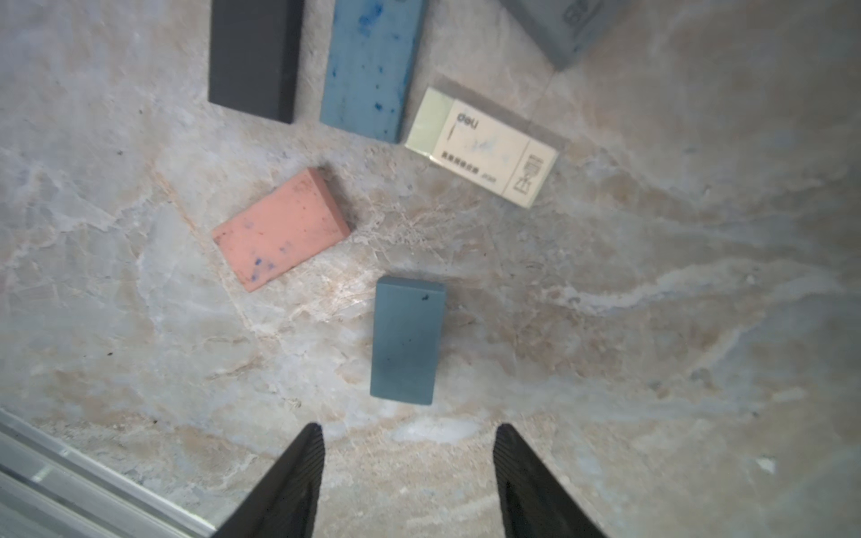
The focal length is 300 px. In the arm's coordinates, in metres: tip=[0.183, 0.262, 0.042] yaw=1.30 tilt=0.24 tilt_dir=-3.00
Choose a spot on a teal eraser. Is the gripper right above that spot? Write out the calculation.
Teal eraser: at (405, 340)
Going straight down, the gripper lands at: (418, 395)
Offset right in the image ≈ -0.006 m
Offset up in the image ≈ 0.022 m
Image right, in the arm's axes = (cos(yaw), sin(yaw)) = (cos(1.30), sin(1.30)) = (0.267, 0.964)
Image up, in the arm's axes = (-sin(yaw), cos(yaw)) = (-0.964, 0.267)
Move = offset right × image right + offset up × image up = -0.006 × (0.267, 0.964) + 0.022 × (-0.964, 0.267) = (-0.023, 0.000) m
Target = tip + move = (0.183, 0.262) + (-0.023, 0.000) = (0.160, 0.262) m
Distance to move = √((-0.023)² + 0.000²) = 0.023 m
Lined up (within 0.02 m)? 0.023 ≥ 0.02, so no
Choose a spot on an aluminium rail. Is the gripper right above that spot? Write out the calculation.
Aluminium rail: at (70, 470)
Going straight down, the gripper lands at: (418, 395)
Offset right in the image ≈ -0.192 m
Offset up in the image ≈ -0.069 m
Image right, in the arm's axes = (cos(yaw), sin(yaw)) = (cos(1.30), sin(1.30)) = (0.267, 0.964)
Image up, in the arm's axes = (-sin(yaw), cos(yaw)) = (-0.964, 0.267)
Move = offset right × image right + offset up × image up = -0.192 × (0.267, 0.964) + (-0.069) × (-0.964, 0.267) = (0.015, -0.204) m
Target = tip + move = (0.183, 0.262) + (0.015, -0.204) = (0.198, 0.058) m
Distance to move = √(0.015² + (-0.204)²) = 0.205 m
Lined up (within 0.02 m)? 0.205 ≥ 0.02, so no
